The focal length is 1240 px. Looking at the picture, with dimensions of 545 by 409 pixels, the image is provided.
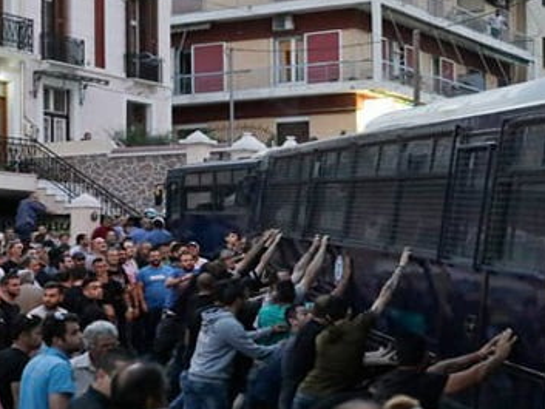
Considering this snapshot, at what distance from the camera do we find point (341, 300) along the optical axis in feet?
29.4

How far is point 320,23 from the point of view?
46639mm

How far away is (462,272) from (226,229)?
44.6 ft

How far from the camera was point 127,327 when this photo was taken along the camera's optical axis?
53.1 ft

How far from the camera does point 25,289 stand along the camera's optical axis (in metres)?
11.9

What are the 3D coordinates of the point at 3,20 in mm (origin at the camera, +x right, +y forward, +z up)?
(-7498, 34537, 5126)

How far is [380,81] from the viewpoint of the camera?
45.6 meters

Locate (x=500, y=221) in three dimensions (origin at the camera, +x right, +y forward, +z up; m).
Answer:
(1.69, 9.19, -0.13)

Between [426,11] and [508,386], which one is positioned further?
[426,11]

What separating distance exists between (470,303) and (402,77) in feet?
126

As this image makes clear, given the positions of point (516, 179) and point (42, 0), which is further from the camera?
point (42, 0)

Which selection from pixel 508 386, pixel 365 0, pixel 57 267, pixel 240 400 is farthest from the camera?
pixel 365 0

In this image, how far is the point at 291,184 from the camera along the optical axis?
17682 mm

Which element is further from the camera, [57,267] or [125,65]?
[125,65]

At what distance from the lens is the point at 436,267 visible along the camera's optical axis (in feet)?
34.6

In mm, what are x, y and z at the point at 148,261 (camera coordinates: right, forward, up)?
(-1789, 17871, -827)

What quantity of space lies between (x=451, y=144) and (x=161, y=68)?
30856 millimetres

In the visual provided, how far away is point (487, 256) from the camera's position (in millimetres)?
9295

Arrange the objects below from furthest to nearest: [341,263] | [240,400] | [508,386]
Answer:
[341,263] → [240,400] → [508,386]

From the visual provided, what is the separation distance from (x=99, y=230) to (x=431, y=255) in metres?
13.2

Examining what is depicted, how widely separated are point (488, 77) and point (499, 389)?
4710cm

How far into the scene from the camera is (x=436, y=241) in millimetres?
10693

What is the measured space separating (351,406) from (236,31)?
147 ft
